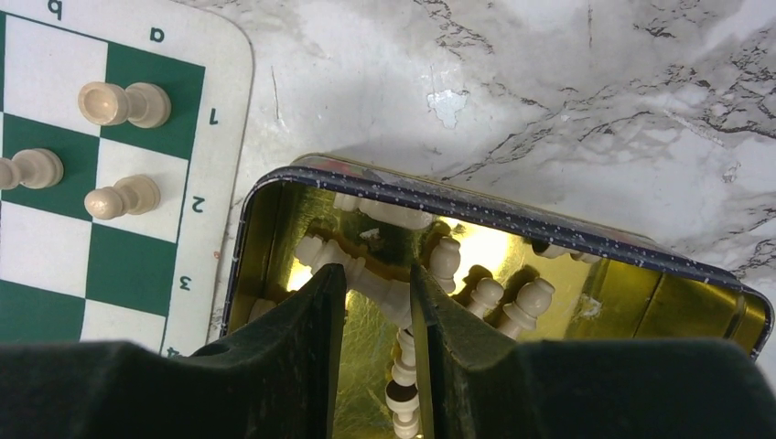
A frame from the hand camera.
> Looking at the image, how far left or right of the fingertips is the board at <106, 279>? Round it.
left: 12 cm
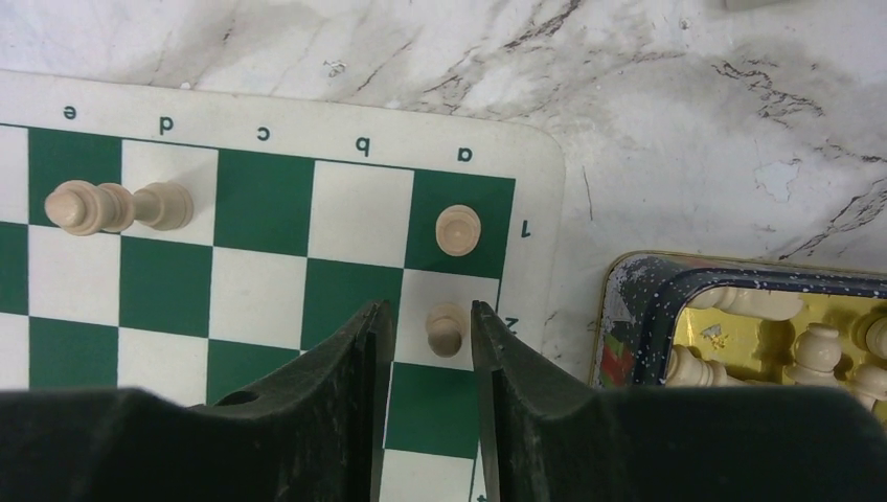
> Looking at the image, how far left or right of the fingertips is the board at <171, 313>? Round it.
left: 10 cm
